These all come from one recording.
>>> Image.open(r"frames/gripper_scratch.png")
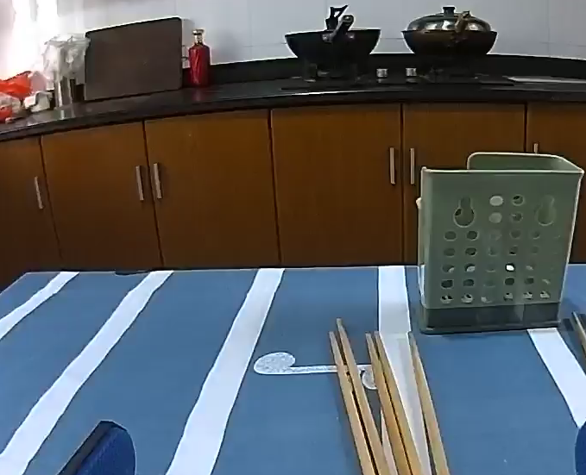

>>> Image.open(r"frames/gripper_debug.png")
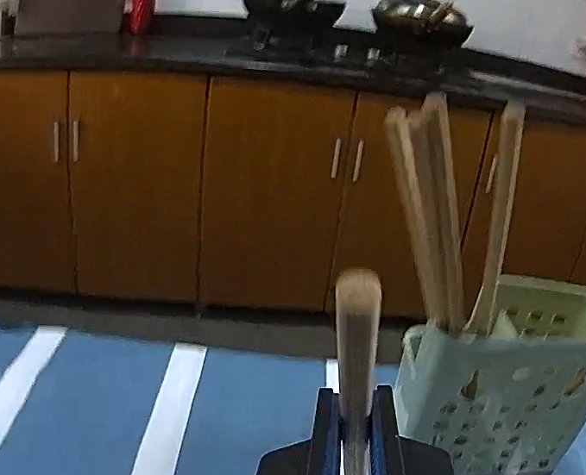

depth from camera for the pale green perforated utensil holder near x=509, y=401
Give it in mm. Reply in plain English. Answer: The camera is 280mm from the pale green perforated utensil holder near x=509, y=401.
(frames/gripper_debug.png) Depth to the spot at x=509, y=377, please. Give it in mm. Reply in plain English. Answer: I'd say 270mm.
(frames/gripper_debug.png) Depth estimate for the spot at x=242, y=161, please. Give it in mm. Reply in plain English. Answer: I'd say 1386mm.
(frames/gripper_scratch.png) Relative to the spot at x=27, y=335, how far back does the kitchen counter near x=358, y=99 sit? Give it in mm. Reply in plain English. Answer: Looks like 996mm.
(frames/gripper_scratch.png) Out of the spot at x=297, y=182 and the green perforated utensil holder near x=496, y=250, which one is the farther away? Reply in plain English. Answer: The spot at x=297, y=182, by depth.
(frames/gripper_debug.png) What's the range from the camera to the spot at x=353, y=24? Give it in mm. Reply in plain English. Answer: Its depth is about 1771mm.
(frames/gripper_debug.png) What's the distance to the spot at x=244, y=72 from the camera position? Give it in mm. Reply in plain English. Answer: Somewhere near 1290mm.
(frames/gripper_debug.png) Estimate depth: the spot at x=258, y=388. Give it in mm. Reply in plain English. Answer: Roughly 412mm from the viewpoint.
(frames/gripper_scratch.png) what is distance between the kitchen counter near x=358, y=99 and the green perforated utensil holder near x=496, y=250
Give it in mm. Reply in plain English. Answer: Approximately 1137mm.
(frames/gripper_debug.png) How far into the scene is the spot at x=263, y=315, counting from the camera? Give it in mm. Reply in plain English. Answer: 1635mm or so.
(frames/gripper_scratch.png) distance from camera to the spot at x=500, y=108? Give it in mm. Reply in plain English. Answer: 1446mm from the camera.
